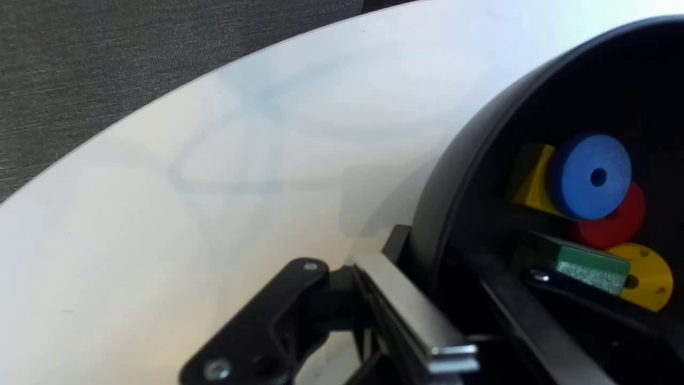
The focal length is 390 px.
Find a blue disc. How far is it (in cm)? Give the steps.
Position in the image: (588, 191)
Edge pixels: (588, 134), (588, 219)
Apparent size = 219 − 134 = 85 px
Physical size ≈ 3.7 cm
Distance from the camera = focal length × physical size / apparent size = 390 × 3.7 / 85 = 17.0 cm
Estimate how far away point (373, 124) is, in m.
0.197
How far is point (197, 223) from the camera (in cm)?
19.1
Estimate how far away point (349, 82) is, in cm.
19.5
